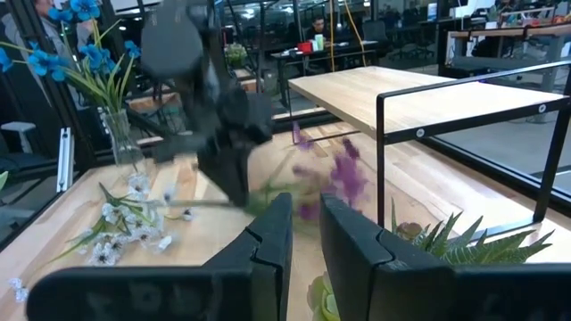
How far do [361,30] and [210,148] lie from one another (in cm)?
474.7

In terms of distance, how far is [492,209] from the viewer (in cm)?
37.2

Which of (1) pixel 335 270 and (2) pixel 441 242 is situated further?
(2) pixel 441 242

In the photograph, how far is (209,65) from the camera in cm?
32.9

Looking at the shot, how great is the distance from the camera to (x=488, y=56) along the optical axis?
330.7 centimetres

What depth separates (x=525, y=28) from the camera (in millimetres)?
2721

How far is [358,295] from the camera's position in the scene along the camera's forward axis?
68 millimetres

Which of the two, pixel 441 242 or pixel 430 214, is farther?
pixel 430 214

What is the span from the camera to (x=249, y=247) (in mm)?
65

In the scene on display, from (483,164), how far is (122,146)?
657mm

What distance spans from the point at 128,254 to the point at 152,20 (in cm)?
29.2

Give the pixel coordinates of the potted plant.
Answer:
(446, 245)

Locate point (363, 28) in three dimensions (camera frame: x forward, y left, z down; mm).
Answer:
(4463, -1224, -1991)

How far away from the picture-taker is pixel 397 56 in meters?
4.54

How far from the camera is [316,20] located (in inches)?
172.96

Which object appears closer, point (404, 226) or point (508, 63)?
point (404, 226)

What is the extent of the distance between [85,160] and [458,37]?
13.490 feet

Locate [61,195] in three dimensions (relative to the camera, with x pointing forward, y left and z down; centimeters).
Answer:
(58.4, 45.3, 7.7)
